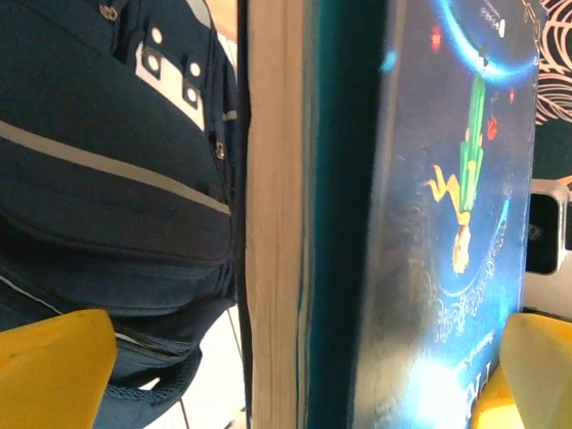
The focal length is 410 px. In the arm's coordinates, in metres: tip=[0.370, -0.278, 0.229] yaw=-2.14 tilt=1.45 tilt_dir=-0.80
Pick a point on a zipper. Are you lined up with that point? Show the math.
Zipper: pixel (108, 8)
Going straight down, the gripper lands at: (307, 333)
Offset right in the picture: about -0.056 m
Offset up in the picture: about 0.303 m
Picture right, in the arm's axes = (cos(yaw), sin(yaw)) = (cos(-2.14), sin(-2.14)) = (-0.539, -0.842)
Picture up, in the arm's axes = (-sin(yaw), cos(yaw)) = (0.842, -0.539)
Move = offset right * picture right + offset up * picture up = -0.056 * (-0.539, -0.842) + 0.303 * (0.842, -0.539) = (0.285, -0.116) m
Goal = tip + move = (0.370, -0.278) + (0.285, -0.116) = (0.655, -0.394) m
Distance to move = sqrt(0.285^2 + (-0.116)^2) = 0.308 m
Lined up (within 0.02 m)? 0.308 >= 0.02, so no
